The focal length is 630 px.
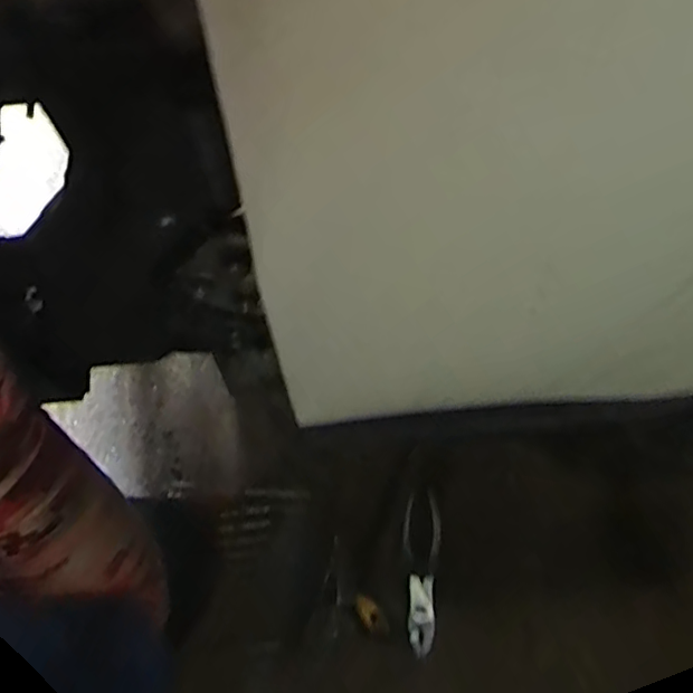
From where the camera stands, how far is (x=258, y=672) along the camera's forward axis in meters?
0.747

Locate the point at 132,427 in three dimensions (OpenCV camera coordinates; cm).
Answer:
(-29.4, 11.1, 86.7)

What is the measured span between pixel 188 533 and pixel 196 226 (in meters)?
0.610

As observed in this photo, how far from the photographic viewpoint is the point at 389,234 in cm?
45.7

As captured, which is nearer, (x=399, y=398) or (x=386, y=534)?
(x=399, y=398)

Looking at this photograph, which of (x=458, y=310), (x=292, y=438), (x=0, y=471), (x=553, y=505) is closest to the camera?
(x=0, y=471)

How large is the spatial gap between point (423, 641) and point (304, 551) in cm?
17.5

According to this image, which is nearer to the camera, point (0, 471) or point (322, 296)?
point (0, 471)

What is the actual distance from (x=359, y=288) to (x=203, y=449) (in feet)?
1.522

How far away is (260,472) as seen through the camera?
83.9 centimetres

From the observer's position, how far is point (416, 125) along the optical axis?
1.458 feet

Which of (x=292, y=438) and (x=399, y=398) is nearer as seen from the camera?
(x=399, y=398)

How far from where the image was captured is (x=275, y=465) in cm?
83.6

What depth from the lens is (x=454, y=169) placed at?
17.56 inches

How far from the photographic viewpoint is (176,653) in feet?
2.461

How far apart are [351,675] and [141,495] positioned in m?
0.345

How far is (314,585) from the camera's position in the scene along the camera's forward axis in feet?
2.530

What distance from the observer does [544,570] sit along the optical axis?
0.674 m

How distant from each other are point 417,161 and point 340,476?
1.591 feet

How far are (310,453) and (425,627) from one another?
0.253 meters

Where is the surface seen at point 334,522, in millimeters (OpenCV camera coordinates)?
(-15, 224, 802)

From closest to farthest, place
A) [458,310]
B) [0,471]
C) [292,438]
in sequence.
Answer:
1. [0,471]
2. [458,310]
3. [292,438]

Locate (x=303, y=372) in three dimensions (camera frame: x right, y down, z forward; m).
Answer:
(-0.031, 0.019, 0.457)
